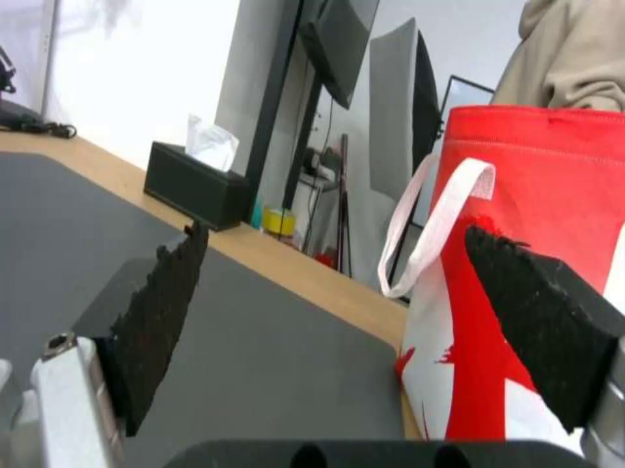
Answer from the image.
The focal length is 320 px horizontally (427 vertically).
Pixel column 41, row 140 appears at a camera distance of 30.1 in.
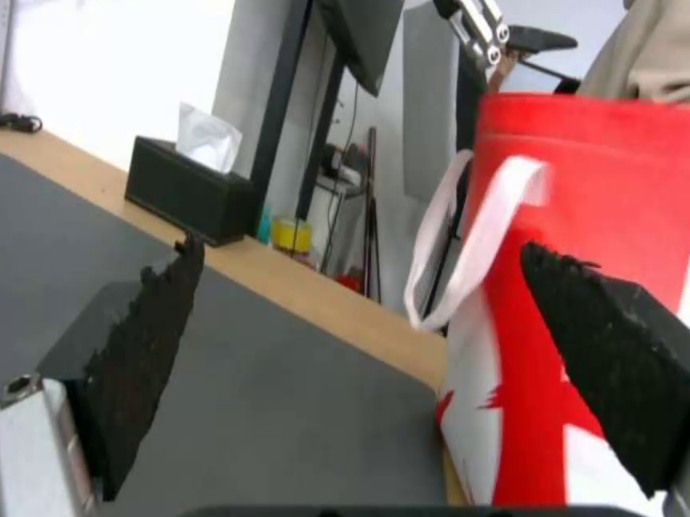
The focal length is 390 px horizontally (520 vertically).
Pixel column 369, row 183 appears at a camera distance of 105.6 in.
